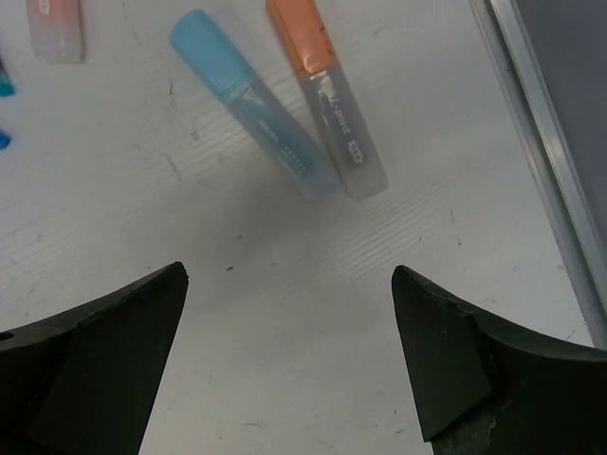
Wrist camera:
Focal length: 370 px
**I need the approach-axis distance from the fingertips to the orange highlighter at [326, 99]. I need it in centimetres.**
10 centimetres

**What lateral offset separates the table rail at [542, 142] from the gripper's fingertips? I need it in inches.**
Right 6 inches

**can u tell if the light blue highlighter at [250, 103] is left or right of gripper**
Left

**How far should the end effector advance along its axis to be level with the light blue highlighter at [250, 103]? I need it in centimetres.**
9 centimetres

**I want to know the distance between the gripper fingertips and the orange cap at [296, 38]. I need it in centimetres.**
12 centimetres

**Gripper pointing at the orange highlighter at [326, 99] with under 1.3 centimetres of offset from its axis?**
No

